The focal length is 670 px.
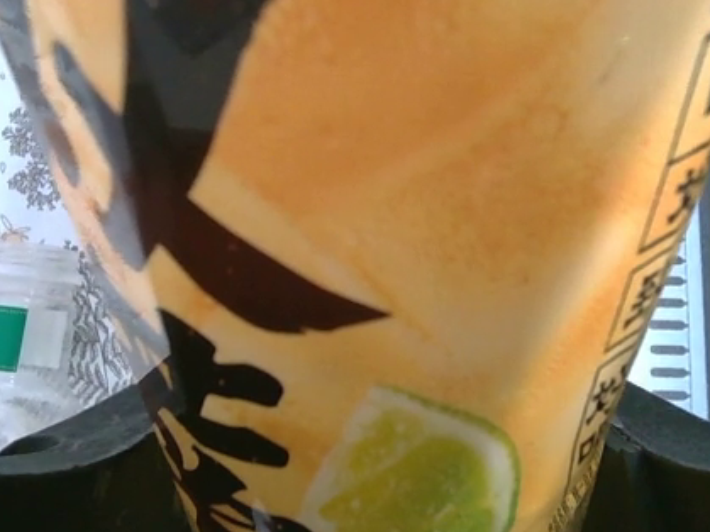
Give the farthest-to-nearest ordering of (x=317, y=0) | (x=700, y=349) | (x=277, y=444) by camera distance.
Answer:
(x=700, y=349)
(x=277, y=444)
(x=317, y=0)

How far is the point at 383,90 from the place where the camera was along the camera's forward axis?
0.045 meters

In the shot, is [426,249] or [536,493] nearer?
[426,249]

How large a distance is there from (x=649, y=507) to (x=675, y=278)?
0.950 ft

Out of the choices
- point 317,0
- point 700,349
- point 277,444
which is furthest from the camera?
point 700,349

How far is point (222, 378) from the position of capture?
6.2 centimetres

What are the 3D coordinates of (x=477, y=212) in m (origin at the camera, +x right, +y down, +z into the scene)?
(0.009, -0.004, 0.050)

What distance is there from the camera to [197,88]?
4.6cm

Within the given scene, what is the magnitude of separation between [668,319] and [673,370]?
2.5 centimetres

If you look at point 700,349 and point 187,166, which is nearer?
point 187,166

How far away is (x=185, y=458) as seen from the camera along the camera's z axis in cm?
7.6

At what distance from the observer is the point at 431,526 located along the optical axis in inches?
2.80

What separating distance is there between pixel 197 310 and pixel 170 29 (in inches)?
0.95

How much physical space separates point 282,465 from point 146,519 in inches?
0.82

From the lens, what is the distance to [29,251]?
30.4 cm

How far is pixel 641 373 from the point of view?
32.1 cm

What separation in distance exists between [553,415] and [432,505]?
16 millimetres

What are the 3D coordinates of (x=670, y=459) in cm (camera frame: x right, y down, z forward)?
(3.3, 2.0, 6.8)

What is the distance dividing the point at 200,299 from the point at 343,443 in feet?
0.065

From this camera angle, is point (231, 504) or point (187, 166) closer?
point (187, 166)

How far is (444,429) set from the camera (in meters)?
0.063

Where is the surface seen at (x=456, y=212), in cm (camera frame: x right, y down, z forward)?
(0.8, -0.4, 4.9)

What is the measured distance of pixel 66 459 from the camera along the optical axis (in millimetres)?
70
